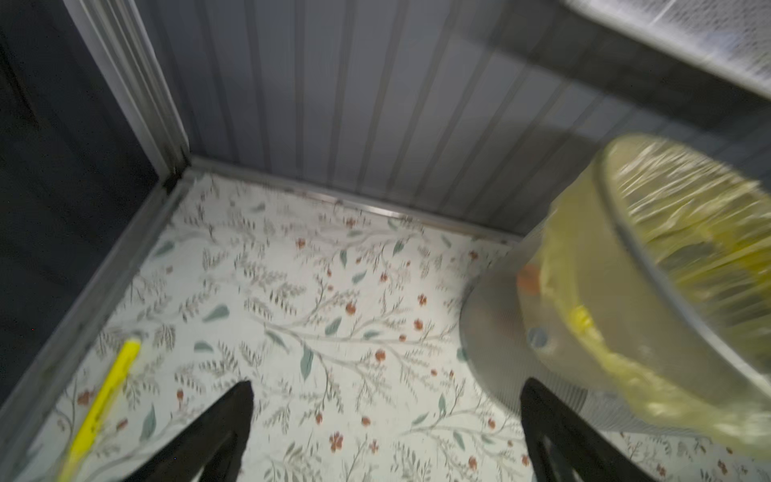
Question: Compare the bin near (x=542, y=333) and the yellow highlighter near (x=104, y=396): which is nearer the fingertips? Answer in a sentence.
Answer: The closer one is the bin.

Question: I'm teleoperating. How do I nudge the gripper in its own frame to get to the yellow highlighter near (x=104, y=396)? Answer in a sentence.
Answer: Shift 28.4 cm to the left, 16.6 cm down and 11.4 cm forward.

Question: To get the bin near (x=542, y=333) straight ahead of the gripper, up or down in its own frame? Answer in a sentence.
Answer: In the end effector's frame, pointing straight at the bin near (x=542, y=333) requires the gripper to move down.

